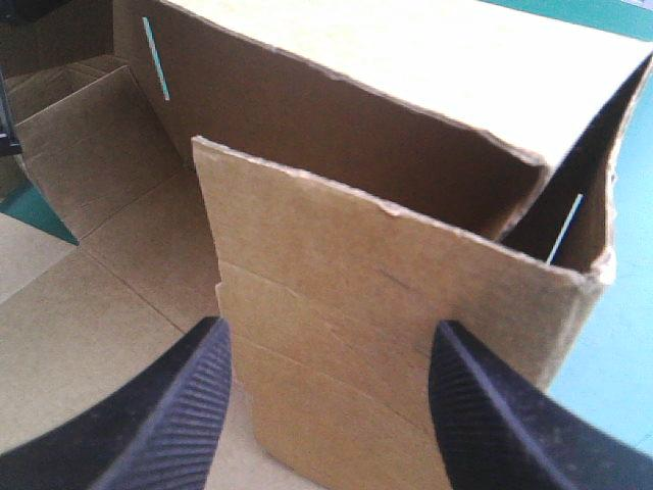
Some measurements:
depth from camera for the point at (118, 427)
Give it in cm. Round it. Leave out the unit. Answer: 7
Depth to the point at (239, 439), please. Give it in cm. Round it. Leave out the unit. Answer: 26
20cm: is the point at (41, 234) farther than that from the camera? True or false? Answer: True
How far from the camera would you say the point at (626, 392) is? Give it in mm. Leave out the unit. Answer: 265
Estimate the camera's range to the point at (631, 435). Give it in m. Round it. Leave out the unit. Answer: 0.25
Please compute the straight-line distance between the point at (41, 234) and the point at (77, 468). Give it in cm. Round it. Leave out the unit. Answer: 35
